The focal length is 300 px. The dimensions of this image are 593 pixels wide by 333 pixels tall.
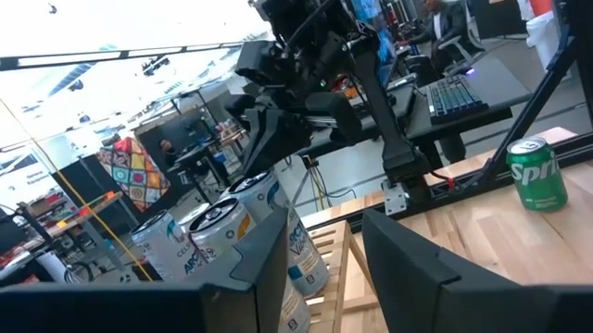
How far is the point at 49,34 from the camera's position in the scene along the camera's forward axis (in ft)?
10.79

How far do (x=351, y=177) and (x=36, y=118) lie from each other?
444.0 cm

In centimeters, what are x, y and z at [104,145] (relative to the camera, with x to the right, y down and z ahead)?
(-304.5, -36.9, 465.0)

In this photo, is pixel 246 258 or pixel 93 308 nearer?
pixel 93 308

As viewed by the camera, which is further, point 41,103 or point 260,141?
point 41,103

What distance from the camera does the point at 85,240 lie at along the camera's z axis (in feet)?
12.38

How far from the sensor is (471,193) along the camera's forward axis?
0.65m

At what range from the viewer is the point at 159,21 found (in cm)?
414.4

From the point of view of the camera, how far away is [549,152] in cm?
48.3

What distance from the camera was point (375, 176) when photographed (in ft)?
9.15

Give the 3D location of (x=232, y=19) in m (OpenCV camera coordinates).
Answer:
(-1.113, -2.483, 4.953)

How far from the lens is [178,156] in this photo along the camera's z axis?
4.57 metres

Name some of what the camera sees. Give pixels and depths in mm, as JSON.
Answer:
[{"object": "green can", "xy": [536, 171], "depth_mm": 489}]

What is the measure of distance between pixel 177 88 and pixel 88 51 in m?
1.57

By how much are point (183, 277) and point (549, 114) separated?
2897 mm

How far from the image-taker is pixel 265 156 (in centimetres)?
32.9

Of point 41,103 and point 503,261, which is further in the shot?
point 41,103

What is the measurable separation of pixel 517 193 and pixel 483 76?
2.405 ft
